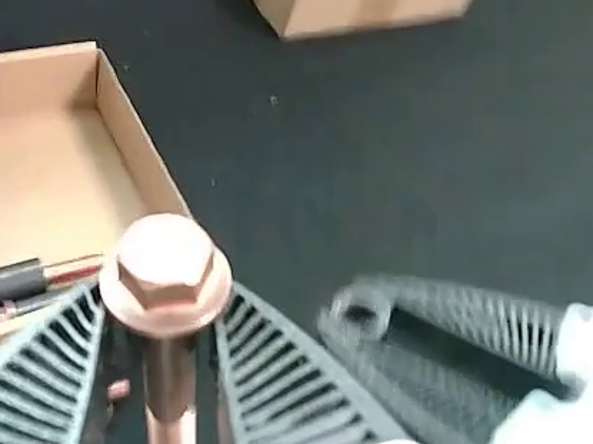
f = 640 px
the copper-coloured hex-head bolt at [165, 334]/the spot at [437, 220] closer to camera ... The copper-coloured hex-head bolt at [165, 334]
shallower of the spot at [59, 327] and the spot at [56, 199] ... The spot at [59, 327]
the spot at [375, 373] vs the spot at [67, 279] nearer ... The spot at [375, 373]
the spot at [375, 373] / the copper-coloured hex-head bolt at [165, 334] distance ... 8 cm
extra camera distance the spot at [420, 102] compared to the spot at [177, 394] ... 34 cm
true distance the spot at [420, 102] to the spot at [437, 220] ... 11 cm
